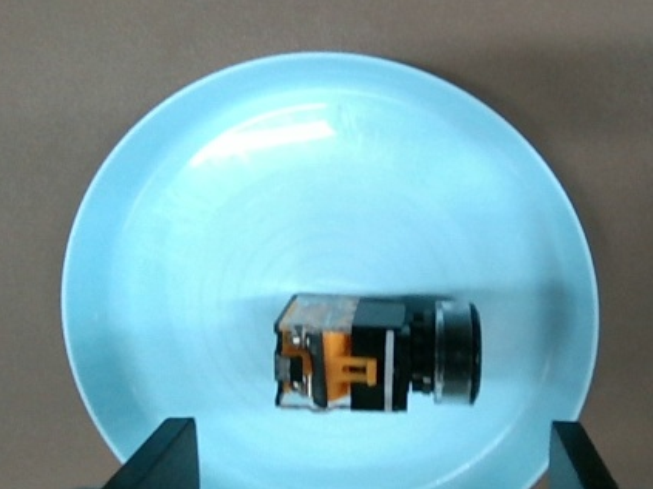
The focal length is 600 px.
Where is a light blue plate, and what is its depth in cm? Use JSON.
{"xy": [329, 113], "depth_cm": 19.9}
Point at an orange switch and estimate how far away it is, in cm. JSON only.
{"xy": [377, 355], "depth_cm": 18.8}
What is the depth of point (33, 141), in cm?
21.4
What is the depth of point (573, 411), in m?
0.210
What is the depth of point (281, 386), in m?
0.193
